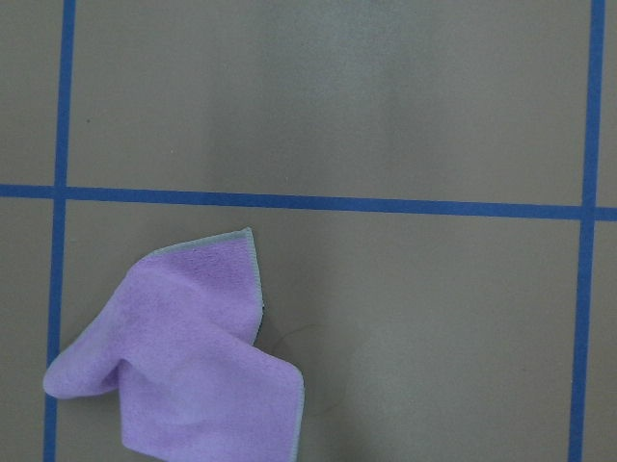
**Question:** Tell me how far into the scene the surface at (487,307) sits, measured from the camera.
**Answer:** Roughly 33.3 cm.

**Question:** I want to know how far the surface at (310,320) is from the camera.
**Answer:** About 34.1 cm.

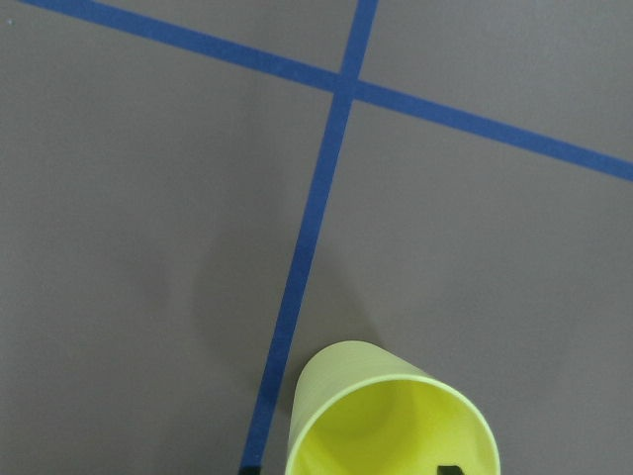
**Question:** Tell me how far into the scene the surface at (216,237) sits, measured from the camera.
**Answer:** Roughly 22.6 cm.

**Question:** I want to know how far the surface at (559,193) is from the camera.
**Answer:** About 24.6 cm.

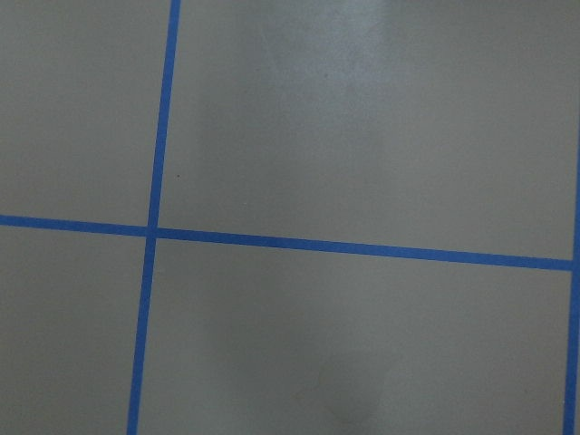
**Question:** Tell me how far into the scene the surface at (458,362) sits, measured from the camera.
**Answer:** Roughly 38.3 cm.

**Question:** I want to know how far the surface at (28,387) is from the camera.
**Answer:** About 39.7 cm.

